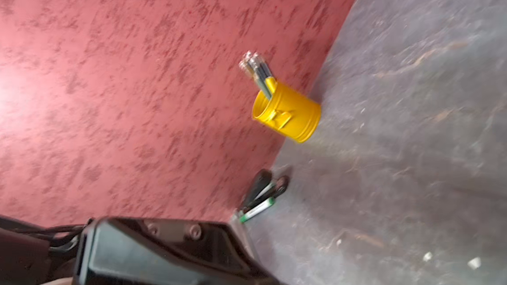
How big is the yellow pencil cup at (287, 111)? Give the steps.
Physical size ≈ 14.1 cm
Endpoints: (257, 95), (316, 127)
Apparent size = sqrt((316 - 257)^2 + (127 - 95)^2) = 67 px
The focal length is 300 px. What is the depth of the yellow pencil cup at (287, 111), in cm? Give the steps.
Depth = focal length * physical size / apparent size = 300 * 14.1 / 67 = 63.1 cm
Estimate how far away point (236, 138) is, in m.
0.769
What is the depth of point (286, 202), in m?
0.613
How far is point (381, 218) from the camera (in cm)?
38.9
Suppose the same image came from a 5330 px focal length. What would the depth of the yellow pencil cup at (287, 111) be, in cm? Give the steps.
Depth = focal length * physical size / apparent size = 5330 * 14.1 / 67 = 1121.7 cm
